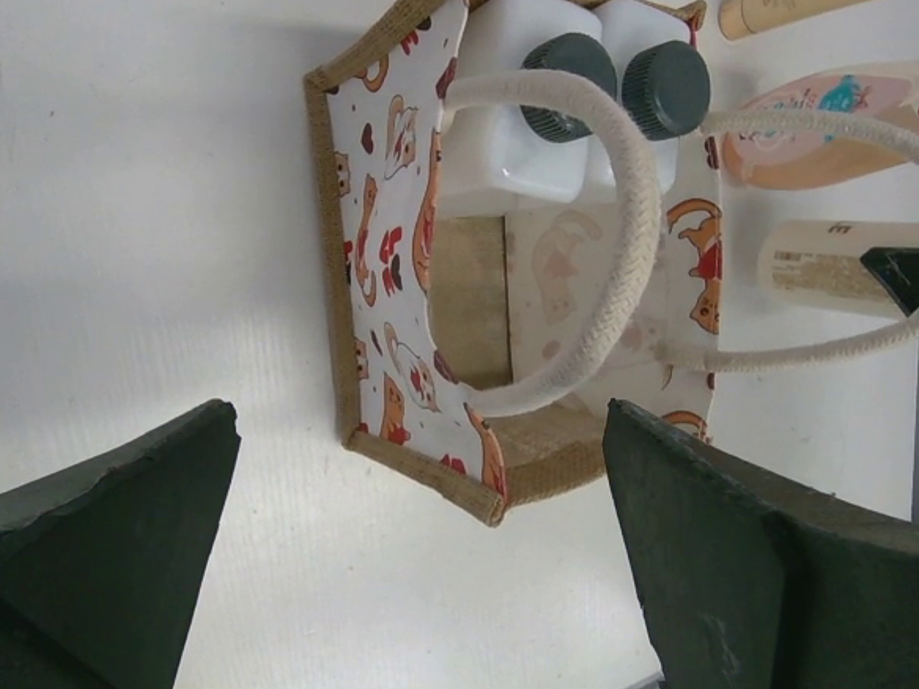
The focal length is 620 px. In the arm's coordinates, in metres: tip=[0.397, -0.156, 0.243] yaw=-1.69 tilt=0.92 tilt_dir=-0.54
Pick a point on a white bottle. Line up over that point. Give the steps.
White bottle: pixel (502, 167)
Going straight down, the gripper lands at: (239, 345)
Offset right in the picture ~ 0.064 m
Offset up in the picture ~ 0.075 m
Picture right, in the arm's axes = (cos(yaw), sin(yaw)) = (cos(-1.69), sin(-1.69)) = (-0.119, -0.993)
Picture up, in the arm's axes = (-sin(yaw), cos(yaw)) = (0.993, -0.119)
Move = offset right * picture right + offset up * picture up = 0.064 * (-0.119, -0.993) + 0.075 * (0.993, -0.119) = (0.067, -0.072) m
New position = tip + move = (0.397, -0.156) + (0.067, -0.072) = (0.464, -0.228) m
Length of the move = sqrt(0.067**2 + (-0.072)**2) = 0.098 m
Lined up before the move (within 0.02 m)? 0.098 >= 0.02, so no
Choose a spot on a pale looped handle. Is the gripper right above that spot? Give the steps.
Pale looped handle: pixel (768, 120)
Going straight down, the gripper lands at: (239, 345)
Offset right in the picture ~ 0.195 m
Offset up in the picture ~ 0.107 m
Picture right, in the arm's axes = (cos(yaw), sin(yaw)) = (cos(-1.69), sin(-1.69)) = (-0.119, -0.993)
Picture up, in the arm's axes = (-sin(yaw), cos(yaw)) = (0.993, -0.119)
Move = offset right * picture right + offset up * picture up = 0.195 * (-0.119, -0.993) + 0.107 * (0.993, -0.119) = (0.083, -0.206) m
New position = tip + move = (0.397, -0.156) + (0.083, -0.206) = (0.480, -0.362) m
Length of the move = sqrt(0.083**2 + (-0.206)**2) = 0.222 m
Lined up (within 0.02 m)? 0.222 >= 0.02, so no
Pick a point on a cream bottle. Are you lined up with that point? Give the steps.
Cream bottle: pixel (883, 92)
Going straight down, the gripper lands at: (239, 345)
Offset right in the picture ~ 0.389 m
Offset up in the picture ~ 0.164 m
Picture right, in the arm's axes = (cos(yaw), sin(yaw)) = (cos(-1.69), sin(-1.69)) = (-0.119, -0.993)
Picture up, in the arm's axes = (-sin(yaw), cos(yaw)) = (0.993, -0.119)
Move = offset right * picture right + offset up * picture up = 0.389 * (-0.119, -0.993) + 0.164 * (0.993, -0.119) = (0.117, -0.406) m
New position = tip + move = (0.397, -0.156) + (0.117, -0.406) = (0.514, -0.562) m
Length of the move = sqrt(0.117**2 + (-0.406)**2) = 0.423 m
Lined up (within 0.02 m)? 0.423 >= 0.02, so no
